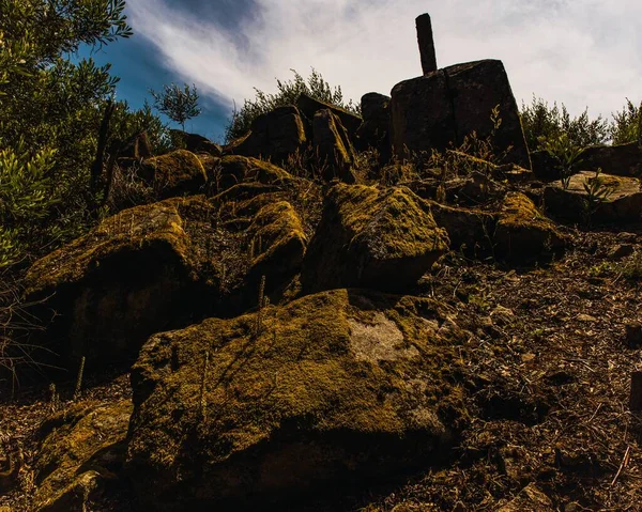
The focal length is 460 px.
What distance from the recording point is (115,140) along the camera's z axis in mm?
8242

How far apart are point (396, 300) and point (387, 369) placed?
29.9 inches

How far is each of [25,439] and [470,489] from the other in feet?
12.1

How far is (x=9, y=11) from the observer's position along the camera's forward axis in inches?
224

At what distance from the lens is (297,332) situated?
3.24 meters

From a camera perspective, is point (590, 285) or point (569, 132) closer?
point (590, 285)

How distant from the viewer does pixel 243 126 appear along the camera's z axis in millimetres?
15172

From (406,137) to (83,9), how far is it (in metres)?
5.28

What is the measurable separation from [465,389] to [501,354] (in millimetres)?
565

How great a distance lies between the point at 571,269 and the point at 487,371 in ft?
6.45

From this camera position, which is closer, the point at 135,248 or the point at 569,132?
the point at 135,248

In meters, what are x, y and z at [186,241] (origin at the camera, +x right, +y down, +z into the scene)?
(-1.55, -0.17, 5.34)

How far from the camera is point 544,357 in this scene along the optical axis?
3.46 m

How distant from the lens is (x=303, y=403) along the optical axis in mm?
2730

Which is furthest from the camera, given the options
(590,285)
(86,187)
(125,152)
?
(125,152)

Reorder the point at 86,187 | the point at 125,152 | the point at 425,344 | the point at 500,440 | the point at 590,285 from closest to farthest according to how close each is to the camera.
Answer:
the point at 500,440 → the point at 425,344 → the point at 590,285 → the point at 86,187 → the point at 125,152

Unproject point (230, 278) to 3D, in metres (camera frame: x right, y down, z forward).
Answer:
(-1.03, 0.26, 5.27)

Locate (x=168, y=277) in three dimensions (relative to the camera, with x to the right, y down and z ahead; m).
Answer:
(-1.65, 0.23, 4.98)

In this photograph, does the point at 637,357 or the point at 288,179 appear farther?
the point at 288,179

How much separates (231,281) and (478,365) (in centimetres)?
291

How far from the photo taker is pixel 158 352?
3.36m

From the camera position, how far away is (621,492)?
2.40 meters

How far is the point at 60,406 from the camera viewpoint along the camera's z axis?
436 cm
